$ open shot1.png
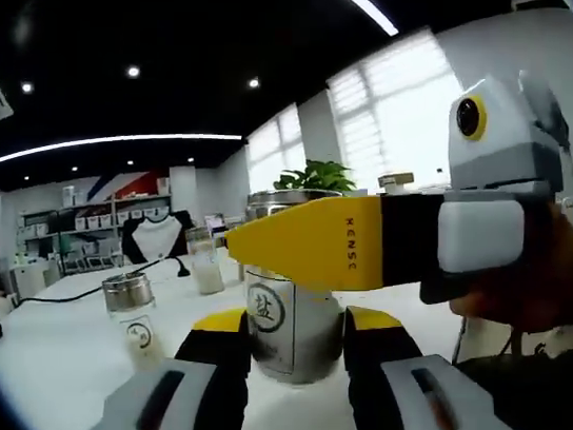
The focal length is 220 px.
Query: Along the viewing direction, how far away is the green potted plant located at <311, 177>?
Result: 1.00 metres
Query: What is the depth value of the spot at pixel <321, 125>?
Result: 2.87 metres
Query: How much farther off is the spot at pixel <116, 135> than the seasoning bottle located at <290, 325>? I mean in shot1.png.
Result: 2.56 metres
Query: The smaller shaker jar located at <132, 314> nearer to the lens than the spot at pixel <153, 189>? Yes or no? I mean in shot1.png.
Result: yes
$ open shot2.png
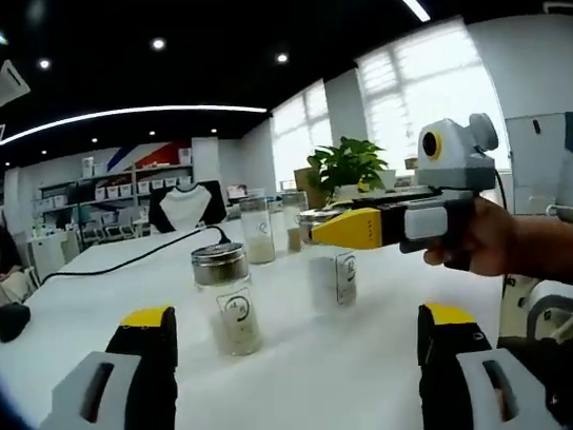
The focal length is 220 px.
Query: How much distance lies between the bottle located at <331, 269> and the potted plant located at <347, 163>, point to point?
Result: 0.91 metres
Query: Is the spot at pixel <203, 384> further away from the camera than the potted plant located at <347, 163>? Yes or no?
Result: no
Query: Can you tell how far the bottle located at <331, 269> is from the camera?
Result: 0.16 metres
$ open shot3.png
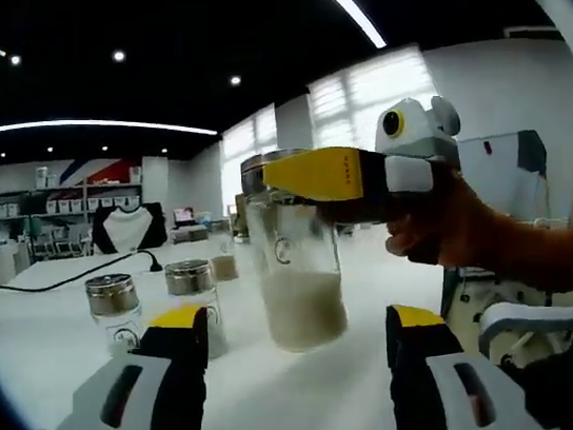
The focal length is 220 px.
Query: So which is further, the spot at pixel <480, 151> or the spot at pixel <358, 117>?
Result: the spot at pixel <358, 117>
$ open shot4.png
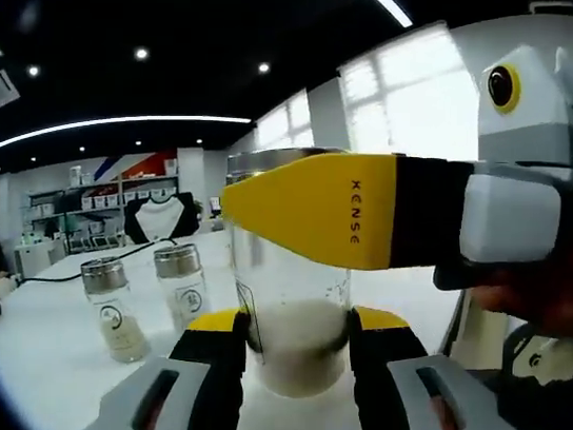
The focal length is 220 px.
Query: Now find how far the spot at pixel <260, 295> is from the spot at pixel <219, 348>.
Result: 0.03 metres
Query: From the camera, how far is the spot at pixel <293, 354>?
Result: 0.08 metres
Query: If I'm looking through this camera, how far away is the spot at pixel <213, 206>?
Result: 3.24 metres
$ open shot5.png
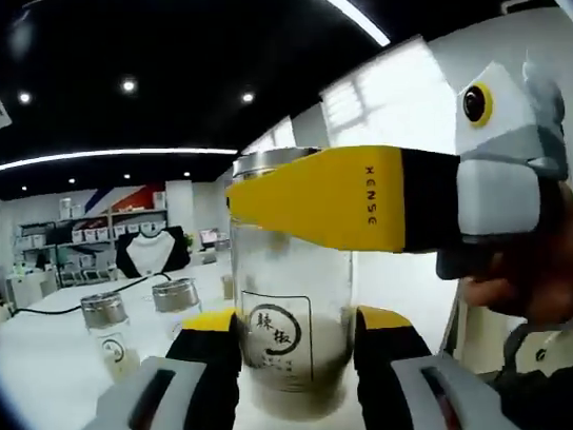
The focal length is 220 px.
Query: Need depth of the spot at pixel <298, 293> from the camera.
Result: 0.07 metres
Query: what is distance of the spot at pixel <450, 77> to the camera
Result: 1.46 metres
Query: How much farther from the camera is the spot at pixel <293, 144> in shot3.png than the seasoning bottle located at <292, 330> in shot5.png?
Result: 2.92 metres
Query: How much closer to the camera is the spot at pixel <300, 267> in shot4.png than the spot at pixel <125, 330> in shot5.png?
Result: 0.06 metres
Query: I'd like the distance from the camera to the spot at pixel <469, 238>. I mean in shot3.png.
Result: 0.14 metres
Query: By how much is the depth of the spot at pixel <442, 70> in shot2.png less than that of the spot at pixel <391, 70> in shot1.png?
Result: 0.43 metres
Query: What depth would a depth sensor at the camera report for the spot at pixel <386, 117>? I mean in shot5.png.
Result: 2.14 metres
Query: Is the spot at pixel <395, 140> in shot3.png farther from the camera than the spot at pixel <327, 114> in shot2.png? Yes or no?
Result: no
